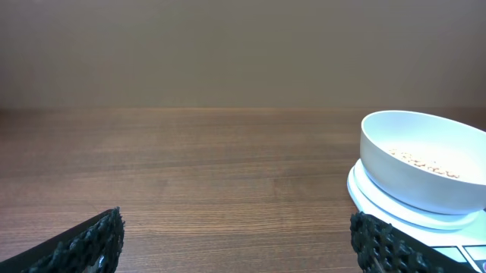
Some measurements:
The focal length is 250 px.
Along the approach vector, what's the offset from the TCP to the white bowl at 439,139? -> 9.6 in
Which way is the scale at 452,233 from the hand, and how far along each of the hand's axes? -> 9.3 in right, 5.8 in down, 5.1 in forward
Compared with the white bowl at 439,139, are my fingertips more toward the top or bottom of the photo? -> bottom
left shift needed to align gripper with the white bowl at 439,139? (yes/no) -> no
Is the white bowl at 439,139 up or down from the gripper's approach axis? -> down
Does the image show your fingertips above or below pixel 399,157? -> below
